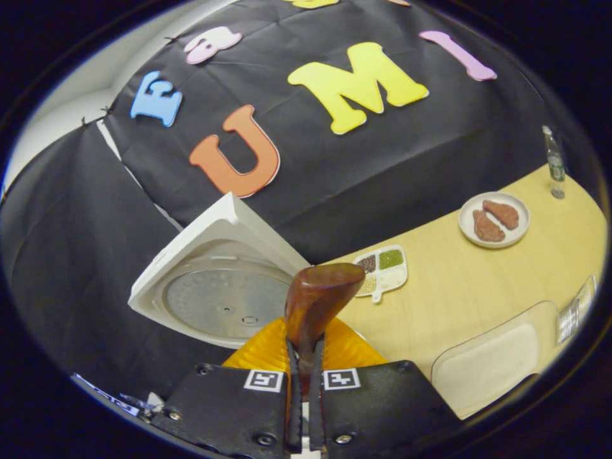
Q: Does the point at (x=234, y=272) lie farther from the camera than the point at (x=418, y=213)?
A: no
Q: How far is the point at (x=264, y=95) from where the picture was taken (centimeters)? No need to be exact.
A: 50 cm.
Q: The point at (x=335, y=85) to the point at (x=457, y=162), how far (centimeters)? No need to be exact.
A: Approximately 46 cm.
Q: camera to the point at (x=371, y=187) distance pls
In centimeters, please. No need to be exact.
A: 59 cm.
